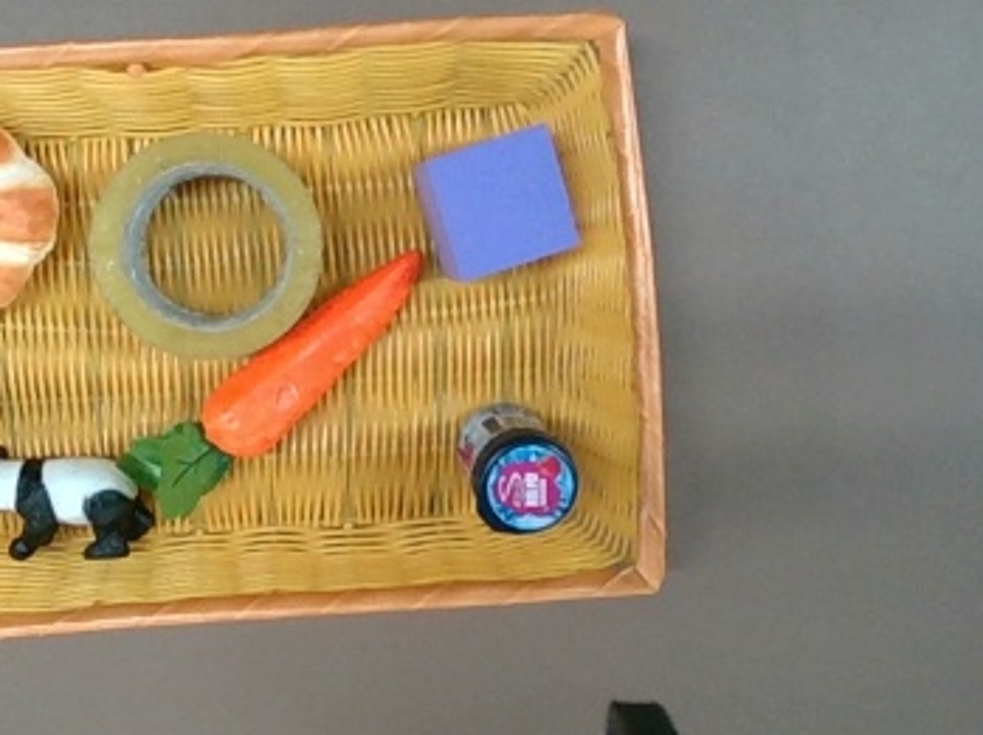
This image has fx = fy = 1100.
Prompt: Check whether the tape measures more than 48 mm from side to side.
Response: yes

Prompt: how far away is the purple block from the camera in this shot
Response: 518 mm

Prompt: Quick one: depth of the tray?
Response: 594 mm

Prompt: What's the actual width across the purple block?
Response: 68 mm

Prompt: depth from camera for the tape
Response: 525 mm

